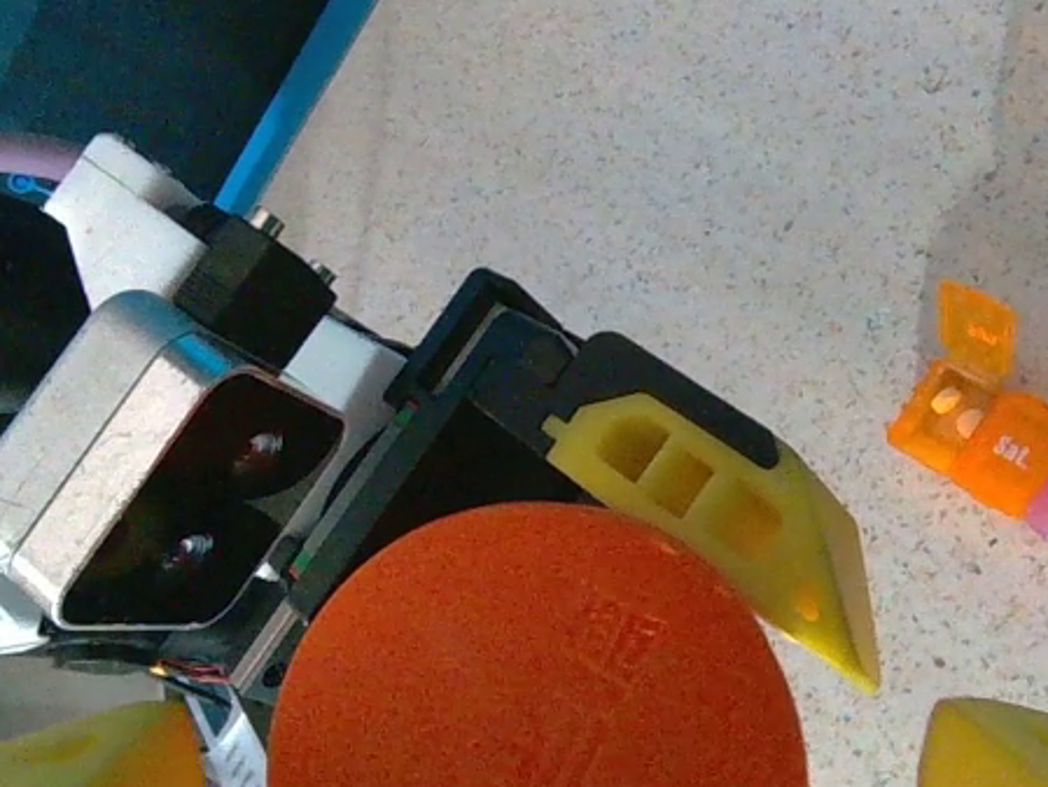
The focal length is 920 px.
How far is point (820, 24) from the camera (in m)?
0.430
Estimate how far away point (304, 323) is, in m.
0.145
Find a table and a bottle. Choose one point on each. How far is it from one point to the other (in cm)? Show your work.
Table: at (773, 50), depth: about 44.4 cm
Bottle: at (538, 734), depth: about 8.1 cm
Gap in the image plane: about 23.2 cm
Depth gap = 44.4 - 8.1 = 36.3 cm
Straight-line distance = sqrt(gap in the image plane^2 + depth gap^2) = sqrt(23.2^2 + 36.3^2) = 43.1 cm
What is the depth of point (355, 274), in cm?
59.7
